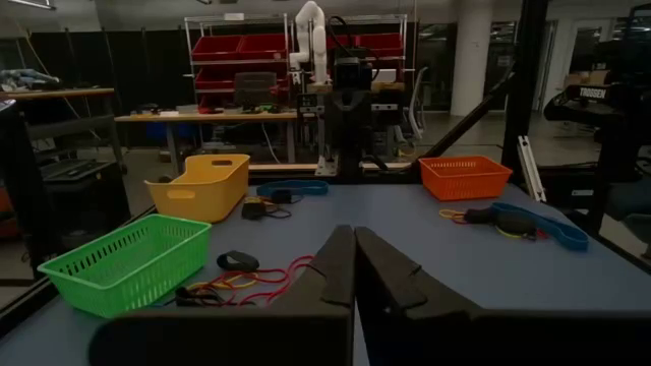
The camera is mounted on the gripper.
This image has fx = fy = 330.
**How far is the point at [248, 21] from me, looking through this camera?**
3769 millimetres

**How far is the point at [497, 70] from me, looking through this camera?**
4842 millimetres

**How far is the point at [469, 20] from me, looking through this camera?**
4543 millimetres

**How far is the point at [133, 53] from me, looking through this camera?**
4023 millimetres

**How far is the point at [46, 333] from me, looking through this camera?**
336 millimetres

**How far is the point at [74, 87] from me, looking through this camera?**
3371 millimetres

